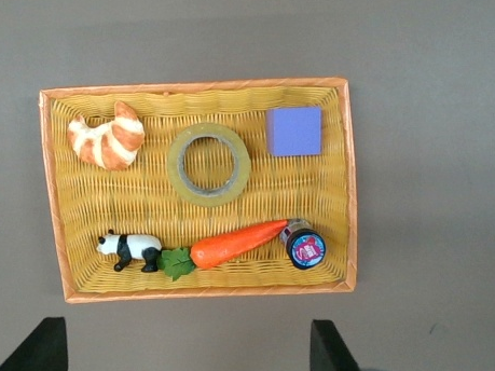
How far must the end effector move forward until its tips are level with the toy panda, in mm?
417

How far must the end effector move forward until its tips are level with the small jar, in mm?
362

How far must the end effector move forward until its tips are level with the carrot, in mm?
415

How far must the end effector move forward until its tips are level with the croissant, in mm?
392

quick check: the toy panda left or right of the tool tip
left

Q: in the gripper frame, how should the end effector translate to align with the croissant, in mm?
left 128 and up 83

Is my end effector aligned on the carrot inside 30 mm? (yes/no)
No

